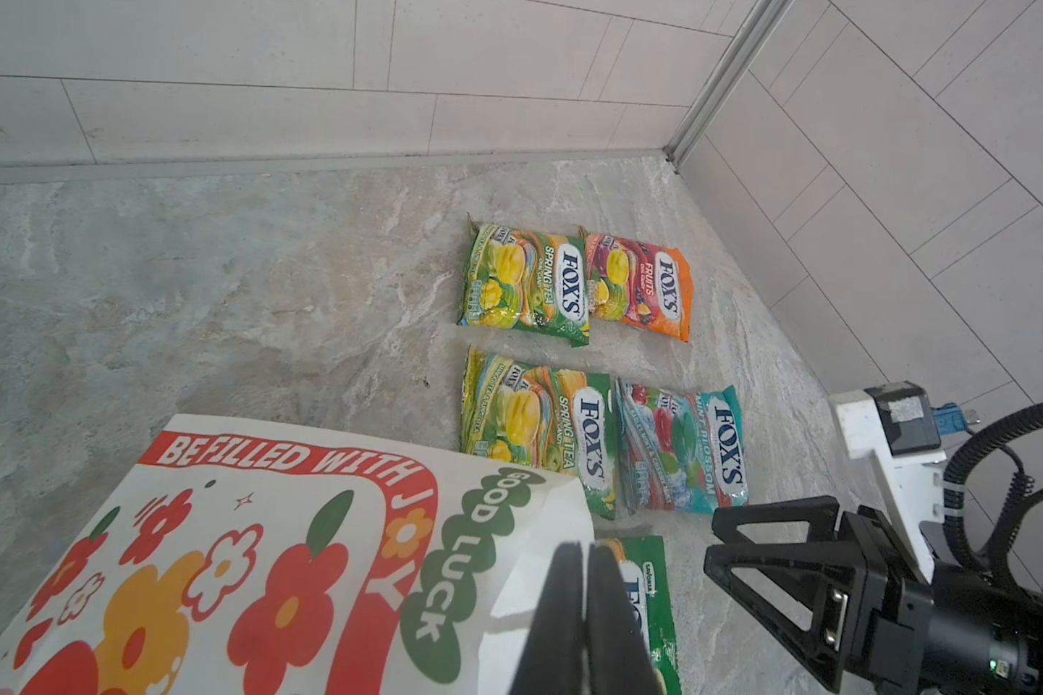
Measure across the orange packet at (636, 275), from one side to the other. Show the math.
Physical size: about 11.6 cm
Opposite edges: (626, 323), (644, 242)
Size in pixels = sqrt((644 - 626)^2 + (323 - 242)^2) = 83 px
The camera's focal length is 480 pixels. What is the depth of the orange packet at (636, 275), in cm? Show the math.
Depth = focal length * physical size / size in pixels = 480 * 11.6 / 83 = 67.1 cm
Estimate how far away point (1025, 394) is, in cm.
56.1
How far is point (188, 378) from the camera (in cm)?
39.3
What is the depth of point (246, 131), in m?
0.518
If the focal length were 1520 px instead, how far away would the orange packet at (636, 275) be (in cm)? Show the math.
Depth = focal length * physical size / size in pixels = 1520 * 11.6 / 83 = 212.4 cm
